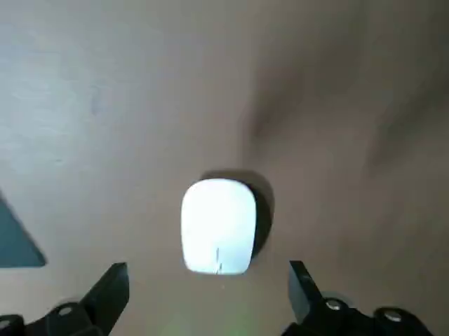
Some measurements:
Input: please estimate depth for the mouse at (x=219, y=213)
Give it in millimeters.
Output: about 207mm
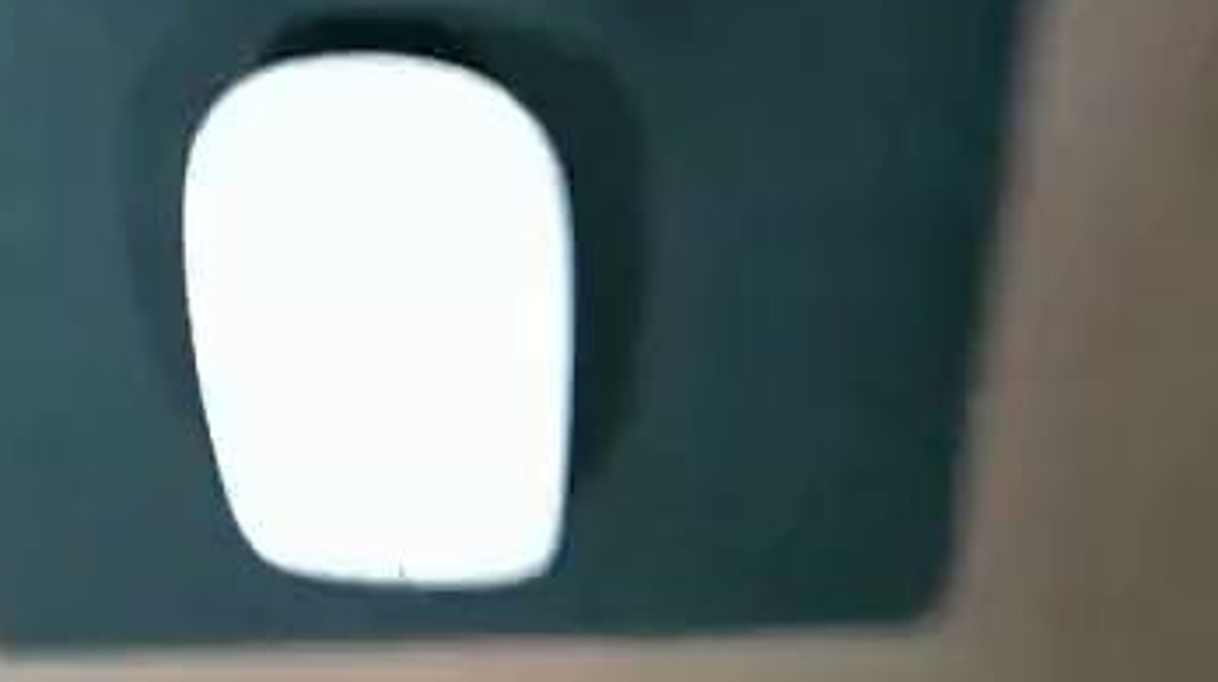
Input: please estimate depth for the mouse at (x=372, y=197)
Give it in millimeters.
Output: about 188mm
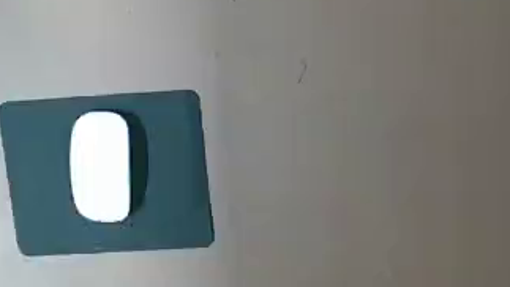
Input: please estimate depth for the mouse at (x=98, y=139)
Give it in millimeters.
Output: about 604mm
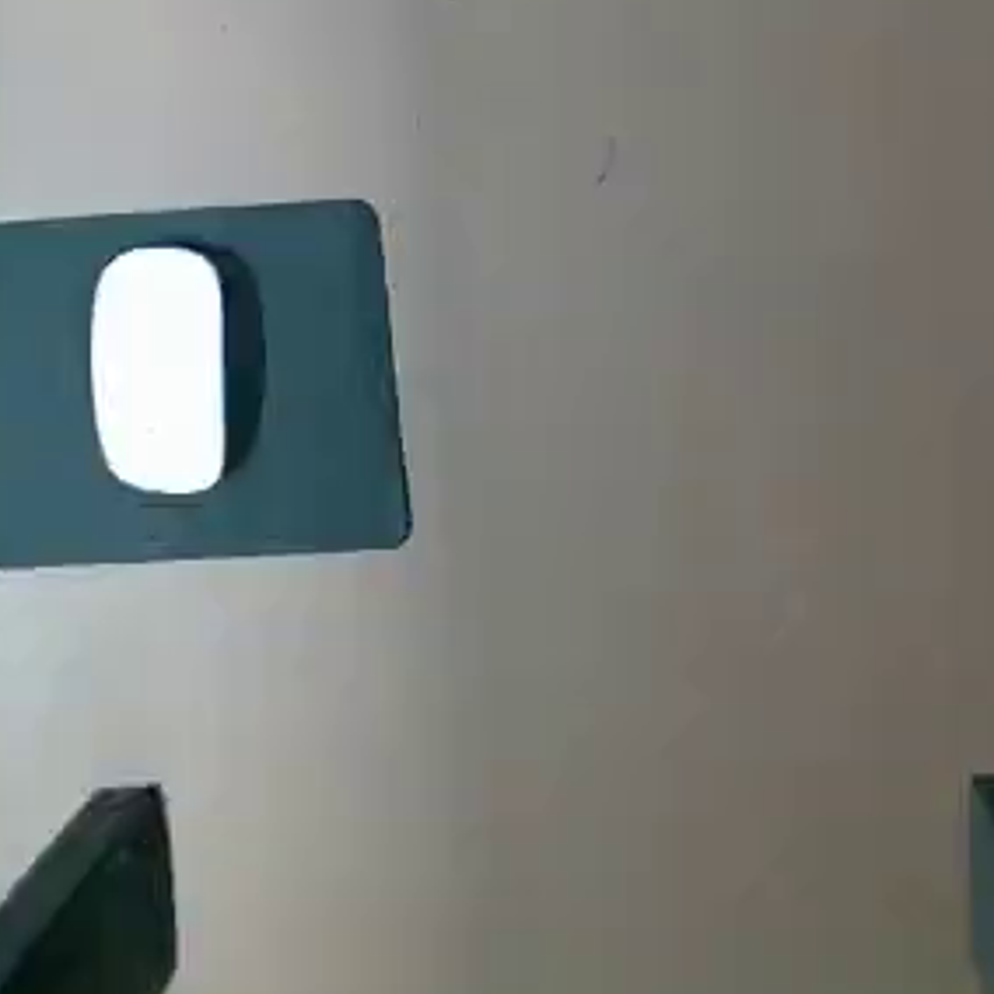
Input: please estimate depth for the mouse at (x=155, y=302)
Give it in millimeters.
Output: about 603mm
